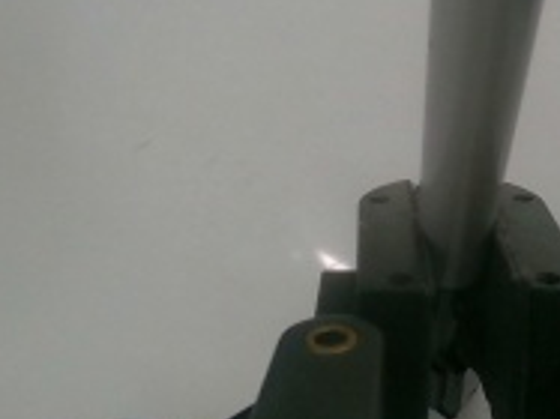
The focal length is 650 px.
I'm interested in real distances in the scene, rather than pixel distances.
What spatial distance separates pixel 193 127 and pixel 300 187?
42 millimetres

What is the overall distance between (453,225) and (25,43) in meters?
0.200

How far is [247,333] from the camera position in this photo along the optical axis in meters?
0.154

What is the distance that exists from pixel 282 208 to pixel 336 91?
0.034 m

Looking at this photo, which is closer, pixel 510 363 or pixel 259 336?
pixel 510 363

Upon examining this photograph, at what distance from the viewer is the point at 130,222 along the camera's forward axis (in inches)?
7.26

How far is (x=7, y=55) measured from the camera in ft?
0.800

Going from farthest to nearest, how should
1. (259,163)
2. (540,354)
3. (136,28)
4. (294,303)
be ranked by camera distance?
(136,28), (259,163), (294,303), (540,354)

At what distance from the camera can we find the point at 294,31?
0.184 m

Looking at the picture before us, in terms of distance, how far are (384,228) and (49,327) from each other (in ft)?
0.398

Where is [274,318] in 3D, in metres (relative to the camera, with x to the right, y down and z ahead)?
(-0.001, 0.025, 0.152)

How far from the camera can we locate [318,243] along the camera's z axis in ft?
0.505

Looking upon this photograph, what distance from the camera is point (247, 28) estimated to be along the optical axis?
194 mm

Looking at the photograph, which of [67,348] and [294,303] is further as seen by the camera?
[67,348]

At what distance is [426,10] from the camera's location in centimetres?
16.6

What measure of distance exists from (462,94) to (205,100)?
127 millimetres

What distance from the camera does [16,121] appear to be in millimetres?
226

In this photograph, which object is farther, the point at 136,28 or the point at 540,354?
the point at 136,28

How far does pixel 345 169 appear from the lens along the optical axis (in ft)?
0.520

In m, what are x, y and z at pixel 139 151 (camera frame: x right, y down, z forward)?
(-0.039, -0.017, 0.194)

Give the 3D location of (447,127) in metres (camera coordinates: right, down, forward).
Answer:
(0.020, -0.010, 0.076)

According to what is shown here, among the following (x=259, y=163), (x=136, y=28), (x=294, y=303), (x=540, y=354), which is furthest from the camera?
(x=136, y=28)

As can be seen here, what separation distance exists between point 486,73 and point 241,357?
102 millimetres
